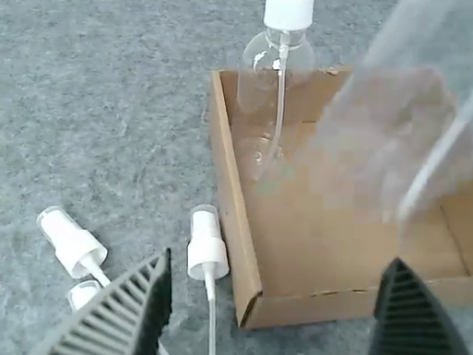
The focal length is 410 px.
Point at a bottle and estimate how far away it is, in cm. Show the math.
Position in the image: (278, 60)
Edge pixels: (241, 62), (300, 84)
Size in the image = √((300 - 241)² + (84 - 62)²) = 63 px
Actual size ≈ 3.8 cm
Depth = focal length × actual size / size in the image = 410 × 3.8 / 63 = 24.7 cm
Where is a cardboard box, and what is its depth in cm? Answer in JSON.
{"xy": [309, 261], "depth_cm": 27.3}
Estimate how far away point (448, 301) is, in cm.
24.1
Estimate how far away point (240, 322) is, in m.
0.226
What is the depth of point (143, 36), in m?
0.406
